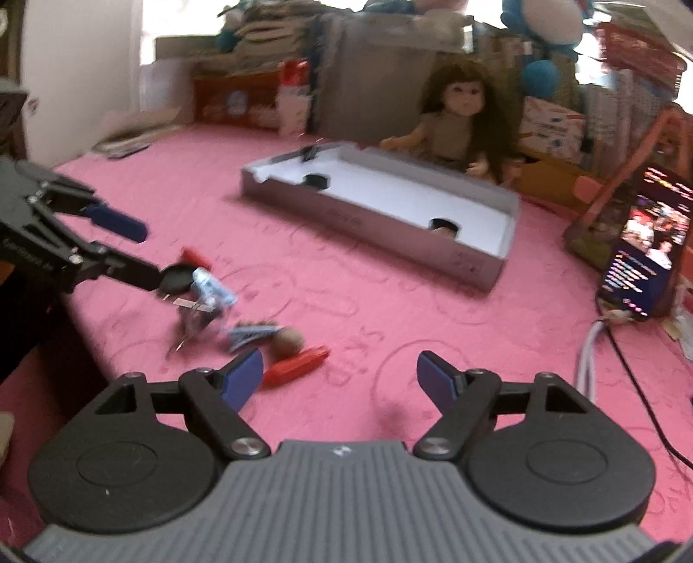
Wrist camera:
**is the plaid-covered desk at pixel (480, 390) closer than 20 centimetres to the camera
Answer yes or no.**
This photo doesn't show any plaid-covered desk.

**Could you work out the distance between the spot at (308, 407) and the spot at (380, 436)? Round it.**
4 centimetres.

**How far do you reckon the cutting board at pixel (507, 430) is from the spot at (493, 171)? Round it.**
This photo doesn't show any cutting board.

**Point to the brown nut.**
(287, 342)

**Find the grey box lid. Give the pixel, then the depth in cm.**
(390, 217), 28 centimetres

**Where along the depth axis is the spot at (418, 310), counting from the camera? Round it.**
24 centimetres.

